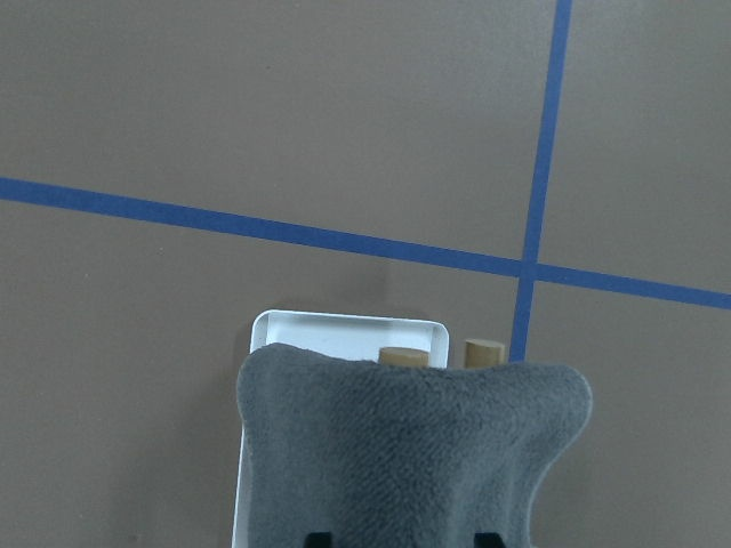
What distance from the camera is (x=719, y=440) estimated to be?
0.353m

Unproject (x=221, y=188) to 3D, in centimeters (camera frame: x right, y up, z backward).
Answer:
(-7.2, 4.4, -26.5)

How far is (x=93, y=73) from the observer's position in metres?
0.248

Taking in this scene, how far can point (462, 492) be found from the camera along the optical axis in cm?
15.2

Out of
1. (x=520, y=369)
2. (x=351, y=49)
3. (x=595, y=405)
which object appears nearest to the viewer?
(x=520, y=369)

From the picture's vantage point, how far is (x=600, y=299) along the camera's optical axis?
12.80 inches

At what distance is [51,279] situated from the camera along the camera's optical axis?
0.247 meters

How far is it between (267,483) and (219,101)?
18.0 centimetres

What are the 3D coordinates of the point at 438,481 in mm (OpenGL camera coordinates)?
(20, -57, -148)

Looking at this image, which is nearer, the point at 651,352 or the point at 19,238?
the point at 19,238

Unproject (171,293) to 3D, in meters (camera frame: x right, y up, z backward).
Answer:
(-0.095, -0.008, -0.260)

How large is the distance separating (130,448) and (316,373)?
0.139 m

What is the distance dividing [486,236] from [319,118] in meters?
0.114

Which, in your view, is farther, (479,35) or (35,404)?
(479,35)

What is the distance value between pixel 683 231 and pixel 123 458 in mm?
352

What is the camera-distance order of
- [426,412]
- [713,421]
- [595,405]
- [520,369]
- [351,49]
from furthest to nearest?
[713,421]
[595,405]
[351,49]
[520,369]
[426,412]

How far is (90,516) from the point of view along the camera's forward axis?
0.254 metres

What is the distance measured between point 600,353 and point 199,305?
237mm

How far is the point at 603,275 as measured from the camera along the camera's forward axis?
325mm

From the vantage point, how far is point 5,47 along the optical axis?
9.39 inches

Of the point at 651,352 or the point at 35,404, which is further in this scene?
the point at 651,352

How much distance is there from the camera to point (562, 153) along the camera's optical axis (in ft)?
1.034

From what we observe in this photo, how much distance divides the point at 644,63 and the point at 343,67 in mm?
193
